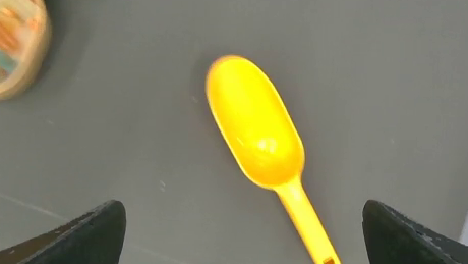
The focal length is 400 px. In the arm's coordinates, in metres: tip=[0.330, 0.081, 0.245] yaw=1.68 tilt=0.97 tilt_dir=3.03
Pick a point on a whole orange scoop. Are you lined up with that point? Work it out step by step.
Whole orange scoop: pixel (258, 127)
Spot straight below the gripper: (169, 186)
Error right in the picture: about 0.069 m
Error up in the picture: about 0.053 m
Picture right, in the arm's axes = (cos(yaw), sin(yaw)) = (cos(1.68), sin(1.68)) = (-0.109, 0.994)
Picture up, in the arm's axes = (-sin(yaw), cos(yaw)) = (-0.994, -0.109)
Move = error right * picture right + error up * picture up = 0.069 * (-0.109, 0.994) + 0.053 * (-0.994, -0.109) = (-0.060, 0.063) m
Goal = tip + move = (0.330, 0.081) + (-0.060, 0.063) = (0.270, 0.144) m
Length of the move = sqrt((-0.060)^2 + 0.063^2) = 0.087 m
Lined up (within 0.02 m)? 0.087 >= 0.02, so no
